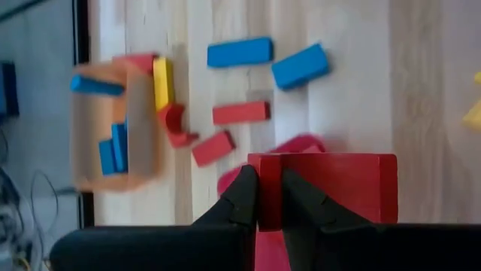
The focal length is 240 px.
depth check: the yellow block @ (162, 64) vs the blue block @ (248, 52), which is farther The yellow block
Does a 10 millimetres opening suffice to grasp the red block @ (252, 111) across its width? Nope
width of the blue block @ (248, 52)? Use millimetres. 32 millimetres
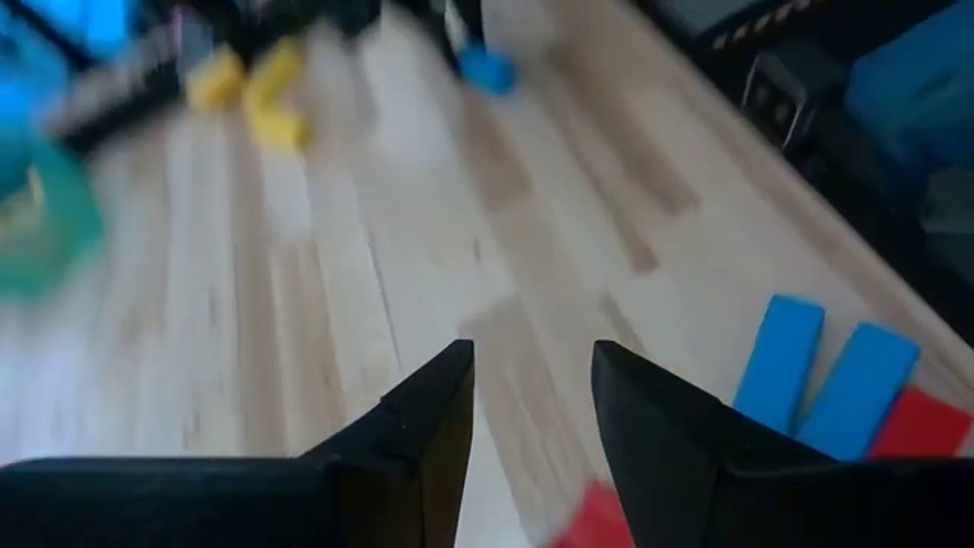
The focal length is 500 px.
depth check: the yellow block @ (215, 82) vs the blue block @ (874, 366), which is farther The yellow block
